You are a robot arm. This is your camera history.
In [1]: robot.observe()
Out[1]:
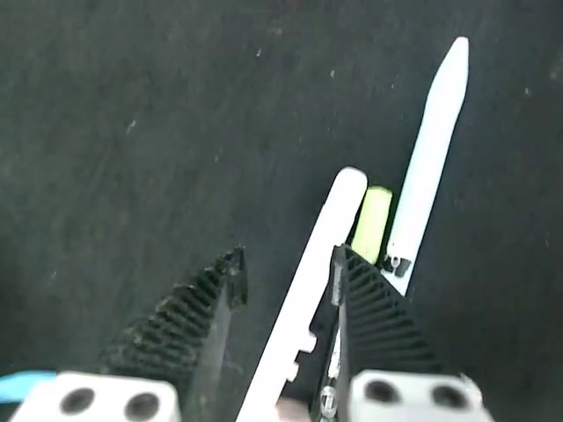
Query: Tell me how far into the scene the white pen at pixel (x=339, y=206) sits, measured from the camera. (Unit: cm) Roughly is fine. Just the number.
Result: 14
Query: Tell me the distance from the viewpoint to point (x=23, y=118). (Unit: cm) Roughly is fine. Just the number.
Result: 14
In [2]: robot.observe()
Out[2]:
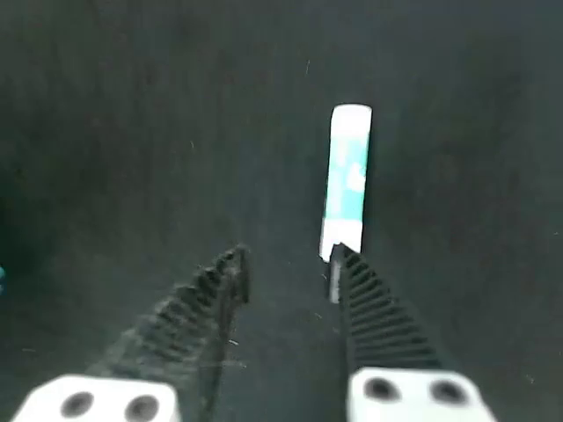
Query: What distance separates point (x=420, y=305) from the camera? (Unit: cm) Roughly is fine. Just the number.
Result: 23
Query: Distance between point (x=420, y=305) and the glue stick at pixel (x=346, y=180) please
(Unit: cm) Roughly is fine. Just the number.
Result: 9
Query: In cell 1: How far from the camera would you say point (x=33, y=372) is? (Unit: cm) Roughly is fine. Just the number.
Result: 17
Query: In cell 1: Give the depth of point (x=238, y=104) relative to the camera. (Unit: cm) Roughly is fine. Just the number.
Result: 14
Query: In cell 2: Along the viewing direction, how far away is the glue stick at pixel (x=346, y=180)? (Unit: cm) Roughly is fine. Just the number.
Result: 20
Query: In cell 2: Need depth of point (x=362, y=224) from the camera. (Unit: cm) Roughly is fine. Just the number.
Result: 22
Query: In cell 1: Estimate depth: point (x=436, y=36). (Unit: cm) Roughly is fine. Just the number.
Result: 13
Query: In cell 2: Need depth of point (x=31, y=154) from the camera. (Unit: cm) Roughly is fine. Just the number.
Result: 20
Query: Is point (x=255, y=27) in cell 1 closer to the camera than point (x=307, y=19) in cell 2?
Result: yes
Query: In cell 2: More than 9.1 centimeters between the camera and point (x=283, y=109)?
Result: yes
